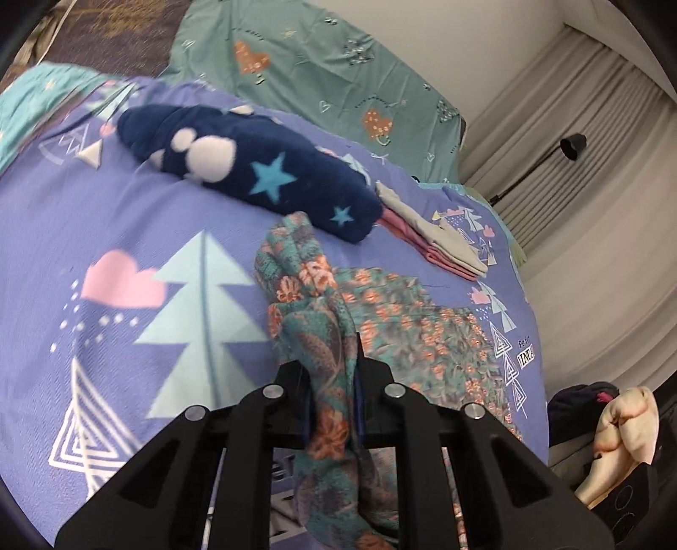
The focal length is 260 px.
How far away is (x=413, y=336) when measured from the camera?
10.84 inches

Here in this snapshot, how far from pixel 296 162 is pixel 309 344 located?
0.246m

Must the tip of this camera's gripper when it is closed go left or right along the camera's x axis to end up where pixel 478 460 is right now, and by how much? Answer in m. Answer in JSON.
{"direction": "right", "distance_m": 0.035}

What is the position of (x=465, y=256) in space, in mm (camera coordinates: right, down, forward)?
(280, -41, 510)

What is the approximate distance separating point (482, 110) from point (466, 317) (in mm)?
1671

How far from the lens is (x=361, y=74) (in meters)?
0.786

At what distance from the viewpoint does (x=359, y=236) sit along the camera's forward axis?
0.333 metres

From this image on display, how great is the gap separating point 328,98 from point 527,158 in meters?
1.181

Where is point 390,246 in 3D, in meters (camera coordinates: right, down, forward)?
(0.089, -0.046, 0.407)

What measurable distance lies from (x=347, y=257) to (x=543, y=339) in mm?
1320

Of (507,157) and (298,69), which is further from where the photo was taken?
(507,157)

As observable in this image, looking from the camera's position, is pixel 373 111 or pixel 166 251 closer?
pixel 166 251

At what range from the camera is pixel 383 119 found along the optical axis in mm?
941

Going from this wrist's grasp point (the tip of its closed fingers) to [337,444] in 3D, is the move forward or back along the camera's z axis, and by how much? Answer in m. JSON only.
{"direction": "back", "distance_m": 0.053}

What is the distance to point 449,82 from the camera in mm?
1054

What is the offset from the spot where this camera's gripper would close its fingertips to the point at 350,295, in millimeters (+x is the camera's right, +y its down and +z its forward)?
(15, -15, 124)

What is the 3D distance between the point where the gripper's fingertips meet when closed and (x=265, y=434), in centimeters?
7.4

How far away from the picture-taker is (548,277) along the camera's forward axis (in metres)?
1.003

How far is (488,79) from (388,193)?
1.400m

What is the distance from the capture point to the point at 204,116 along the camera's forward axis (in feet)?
0.848

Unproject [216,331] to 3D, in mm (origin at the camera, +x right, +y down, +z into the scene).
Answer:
(-87, 41, 174)

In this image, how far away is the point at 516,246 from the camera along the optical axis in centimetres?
101.8

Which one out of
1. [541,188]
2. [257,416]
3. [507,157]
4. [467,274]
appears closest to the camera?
[257,416]

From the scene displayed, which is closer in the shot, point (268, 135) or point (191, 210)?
point (191, 210)

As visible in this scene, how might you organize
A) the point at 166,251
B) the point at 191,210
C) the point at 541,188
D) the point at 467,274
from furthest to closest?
the point at 541,188, the point at 467,274, the point at 191,210, the point at 166,251

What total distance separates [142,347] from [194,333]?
0.135ft

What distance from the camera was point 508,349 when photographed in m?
0.441
